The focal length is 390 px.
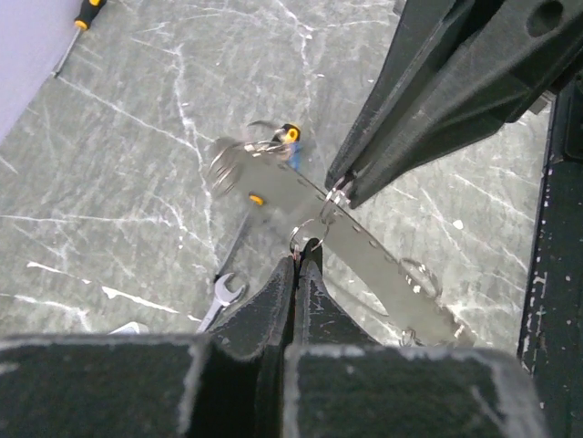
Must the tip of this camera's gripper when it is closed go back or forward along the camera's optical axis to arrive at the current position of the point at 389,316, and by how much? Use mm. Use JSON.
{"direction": "forward", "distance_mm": 226}

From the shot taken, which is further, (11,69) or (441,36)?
(11,69)

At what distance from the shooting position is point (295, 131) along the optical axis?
0.46 m

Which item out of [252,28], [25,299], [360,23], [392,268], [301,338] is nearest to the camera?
[301,338]

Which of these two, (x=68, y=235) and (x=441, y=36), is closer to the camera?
(x=441, y=36)

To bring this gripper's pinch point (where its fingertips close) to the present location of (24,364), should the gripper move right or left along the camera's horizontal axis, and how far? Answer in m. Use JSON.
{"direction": "left", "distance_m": 0.026}

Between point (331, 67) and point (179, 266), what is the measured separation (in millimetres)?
316

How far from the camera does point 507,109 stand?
136 mm

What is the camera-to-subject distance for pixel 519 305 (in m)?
0.35

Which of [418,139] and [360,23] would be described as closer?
[418,139]

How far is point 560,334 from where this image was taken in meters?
0.34

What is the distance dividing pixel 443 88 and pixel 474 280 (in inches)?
11.91

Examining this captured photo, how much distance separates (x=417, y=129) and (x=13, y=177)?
60.2 centimetres

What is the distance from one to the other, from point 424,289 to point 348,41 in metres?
0.35

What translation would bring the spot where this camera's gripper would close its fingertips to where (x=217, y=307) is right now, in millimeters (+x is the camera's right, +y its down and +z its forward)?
(-80, 73, 266)

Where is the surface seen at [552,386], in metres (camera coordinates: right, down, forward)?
(0.225, 0.144, 0.322)

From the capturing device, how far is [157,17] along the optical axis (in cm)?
63.4

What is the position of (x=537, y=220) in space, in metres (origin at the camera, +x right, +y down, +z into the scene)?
(0.253, 0.001, 0.385)

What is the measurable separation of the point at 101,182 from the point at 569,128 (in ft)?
1.83

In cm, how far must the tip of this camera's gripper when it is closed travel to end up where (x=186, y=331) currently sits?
30.5

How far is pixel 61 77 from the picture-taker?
62.2cm

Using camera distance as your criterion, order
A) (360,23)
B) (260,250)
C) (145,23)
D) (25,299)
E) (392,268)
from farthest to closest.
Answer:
(145,23) → (360,23) → (25,299) → (260,250) → (392,268)

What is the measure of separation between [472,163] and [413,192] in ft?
0.24

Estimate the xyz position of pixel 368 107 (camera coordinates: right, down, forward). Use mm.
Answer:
(27, -39, 135)

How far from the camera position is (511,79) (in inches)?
4.41

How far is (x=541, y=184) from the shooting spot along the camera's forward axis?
0.40 metres

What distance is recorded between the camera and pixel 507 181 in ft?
1.32
